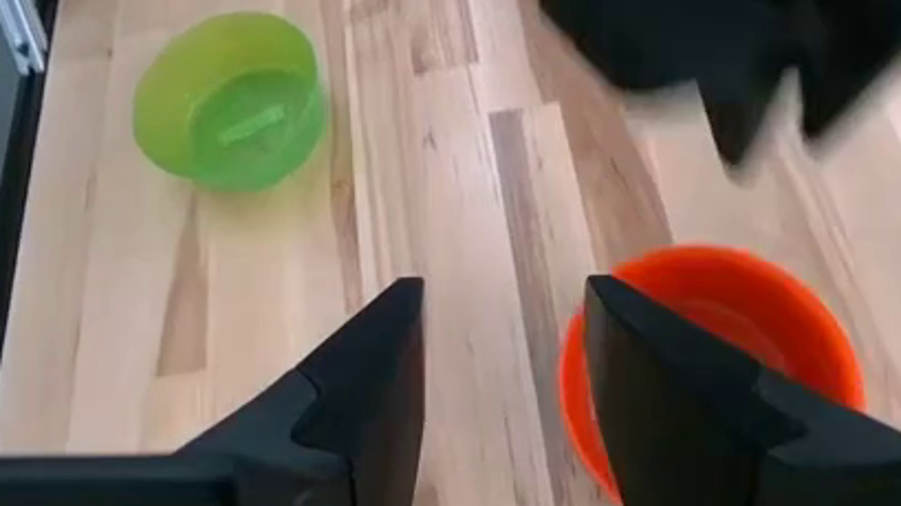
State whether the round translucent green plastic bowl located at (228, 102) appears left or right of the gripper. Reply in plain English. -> To grasp the round translucent green plastic bowl located at (228, 102), the jaws have to slide left.
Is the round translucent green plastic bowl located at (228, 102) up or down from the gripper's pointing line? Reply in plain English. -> To aim directly at the round translucent green plastic bowl located at (228, 102), the end effector must shift, in its own frame, down.
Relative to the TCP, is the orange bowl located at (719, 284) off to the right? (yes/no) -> yes
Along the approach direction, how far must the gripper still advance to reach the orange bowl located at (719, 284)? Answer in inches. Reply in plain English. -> Along where the gripper points, the separation between its tips and the orange bowl located at (719, 284) is 7.4 in.
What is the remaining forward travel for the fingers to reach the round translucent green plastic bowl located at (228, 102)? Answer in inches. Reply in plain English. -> Moving straight along its axis, the tool tip reaches the level of the round translucent green plastic bowl located at (228, 102) after 14.6 in.
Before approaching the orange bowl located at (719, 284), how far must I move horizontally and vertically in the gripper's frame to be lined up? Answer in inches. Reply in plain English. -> To line the gripper up with the orange bowl located at (719, 284) in its own frame, it should move 4.5 in right and 3.9 in down.
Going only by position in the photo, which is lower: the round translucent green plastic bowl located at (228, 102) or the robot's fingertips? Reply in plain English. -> The robot's fingertips are lower in the photo.
